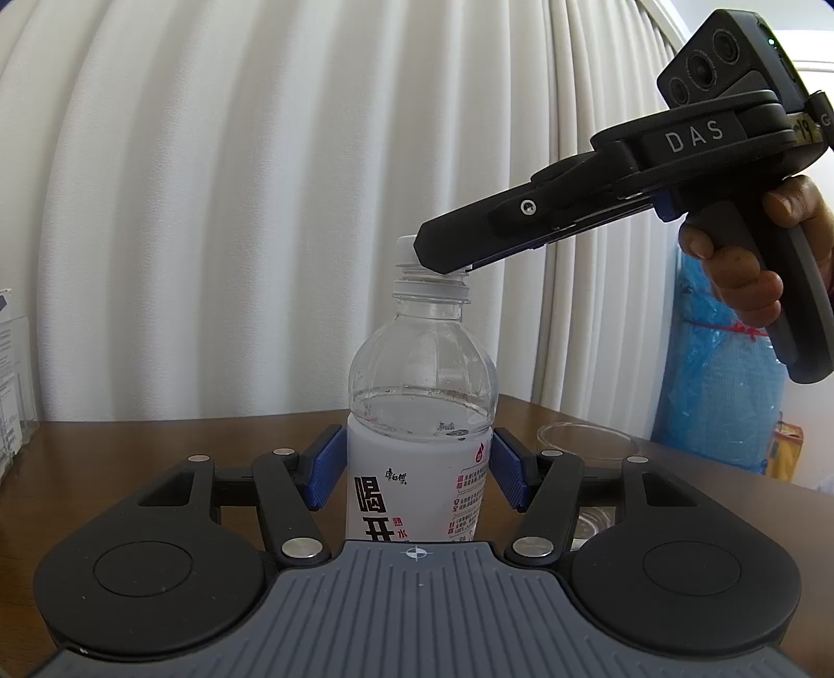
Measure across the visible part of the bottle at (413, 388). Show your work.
Physical size: about 5.3 cm
Opposite edges: (348, 387), (497, 390)
Size in pixels = sqrt((497 - 348)^2 + (390 - 387)^2) = 149 px
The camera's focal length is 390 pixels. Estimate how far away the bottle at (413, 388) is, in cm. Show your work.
Depth = focal length * physical size / size in pixels = 390 * 5.3 / 149 = 13.9 cm
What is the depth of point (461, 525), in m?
0.136
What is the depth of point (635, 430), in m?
1.095
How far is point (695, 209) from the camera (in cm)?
12.8
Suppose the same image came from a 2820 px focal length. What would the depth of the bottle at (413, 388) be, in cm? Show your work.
Depth = focal length * physical size / size in pixels = 2820 * 5.3 / 149 = 100.3 cm
